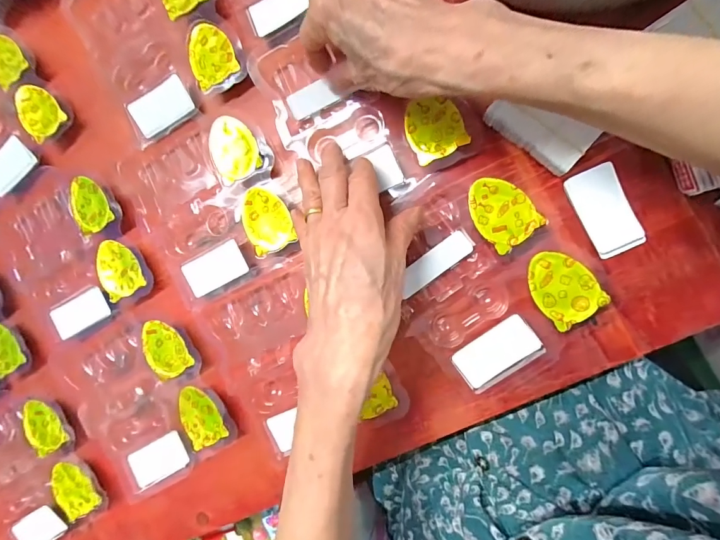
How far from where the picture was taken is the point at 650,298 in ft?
0.847

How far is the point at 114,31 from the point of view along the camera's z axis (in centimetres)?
34.4

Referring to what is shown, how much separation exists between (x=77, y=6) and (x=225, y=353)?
0.340 meters

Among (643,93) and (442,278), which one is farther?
(442,278)

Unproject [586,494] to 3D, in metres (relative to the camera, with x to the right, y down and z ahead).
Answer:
(0.160, 0.159, 0.265)

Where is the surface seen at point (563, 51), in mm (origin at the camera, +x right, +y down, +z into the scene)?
(98, -105, 180)

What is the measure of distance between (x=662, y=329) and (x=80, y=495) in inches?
19.85

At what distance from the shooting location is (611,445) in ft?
0.910

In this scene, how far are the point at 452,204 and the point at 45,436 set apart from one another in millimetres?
427

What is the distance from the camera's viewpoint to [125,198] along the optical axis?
13.13 inches

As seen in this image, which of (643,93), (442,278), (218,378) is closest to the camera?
(643,93)

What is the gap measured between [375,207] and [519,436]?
231 mm

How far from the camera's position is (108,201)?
336 millimetres

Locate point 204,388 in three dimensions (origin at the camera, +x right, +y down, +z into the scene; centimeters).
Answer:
(-13.1, 9.9, 31.3)

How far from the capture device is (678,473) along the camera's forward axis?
204 millimetres

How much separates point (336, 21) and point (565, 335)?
251 mm

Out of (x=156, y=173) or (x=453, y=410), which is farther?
(x=156, y=173)

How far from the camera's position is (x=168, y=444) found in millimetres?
327

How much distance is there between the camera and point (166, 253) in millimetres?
326

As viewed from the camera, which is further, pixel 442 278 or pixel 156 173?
pixel 156 173

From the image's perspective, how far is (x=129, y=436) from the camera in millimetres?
340

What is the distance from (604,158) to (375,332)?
206 millimetres

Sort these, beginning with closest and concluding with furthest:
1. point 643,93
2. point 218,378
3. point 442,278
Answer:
point 643,93 → point 442,278 → point 218,378
